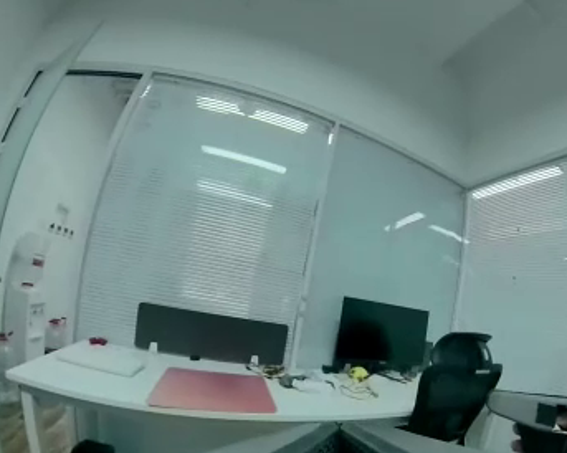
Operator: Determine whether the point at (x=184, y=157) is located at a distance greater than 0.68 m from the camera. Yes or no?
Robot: Yes.
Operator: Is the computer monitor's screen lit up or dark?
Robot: The monitor's screen is dark.
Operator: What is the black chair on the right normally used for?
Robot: It is normally used for sitting on while working at a desk.
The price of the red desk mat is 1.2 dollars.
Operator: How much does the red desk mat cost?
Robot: The red desk mat costs 1.2 dollars.
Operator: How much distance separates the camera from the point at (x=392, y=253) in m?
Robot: 1.56 m.
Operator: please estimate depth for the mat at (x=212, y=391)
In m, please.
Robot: 0.79 m.
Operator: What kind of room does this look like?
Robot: It looks like an office with glass partition walls.
